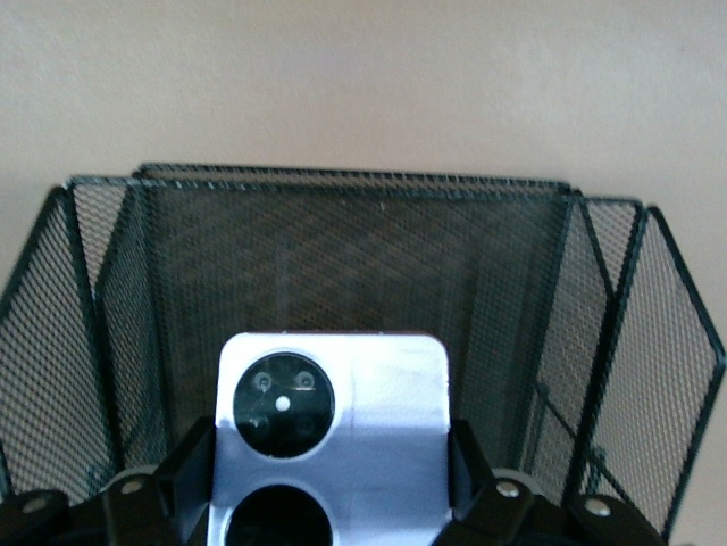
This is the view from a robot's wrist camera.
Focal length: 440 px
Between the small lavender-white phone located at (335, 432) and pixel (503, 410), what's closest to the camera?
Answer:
the small lavender-white phone located at (335, 432)
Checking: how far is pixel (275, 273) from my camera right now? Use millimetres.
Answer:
253 mm
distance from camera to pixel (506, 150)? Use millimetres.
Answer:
248 mm
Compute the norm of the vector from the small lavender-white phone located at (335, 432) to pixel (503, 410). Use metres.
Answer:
0.202 m
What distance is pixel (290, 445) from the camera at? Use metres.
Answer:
0.131 m
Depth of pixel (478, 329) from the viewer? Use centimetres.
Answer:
27.8 cm
